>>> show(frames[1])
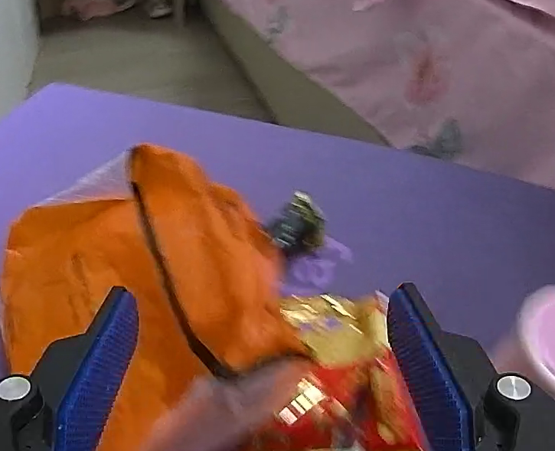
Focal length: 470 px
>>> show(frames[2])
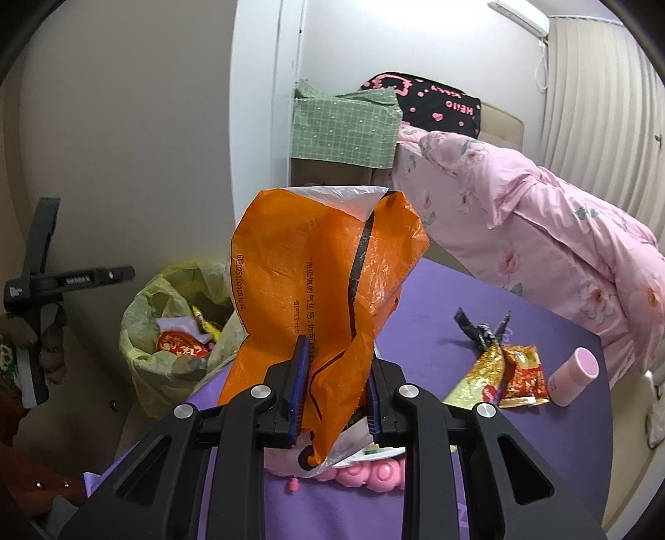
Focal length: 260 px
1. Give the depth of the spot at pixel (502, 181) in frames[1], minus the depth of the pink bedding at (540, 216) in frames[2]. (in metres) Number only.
-0.181
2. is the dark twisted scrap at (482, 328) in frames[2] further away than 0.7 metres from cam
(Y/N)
N.
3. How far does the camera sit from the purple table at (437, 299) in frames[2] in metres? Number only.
0.367
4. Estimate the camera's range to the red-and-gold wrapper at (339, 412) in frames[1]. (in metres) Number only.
0.167
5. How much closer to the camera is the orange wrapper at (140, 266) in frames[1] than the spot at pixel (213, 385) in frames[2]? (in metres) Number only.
0.064
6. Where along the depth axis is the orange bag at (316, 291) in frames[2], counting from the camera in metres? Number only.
0.105
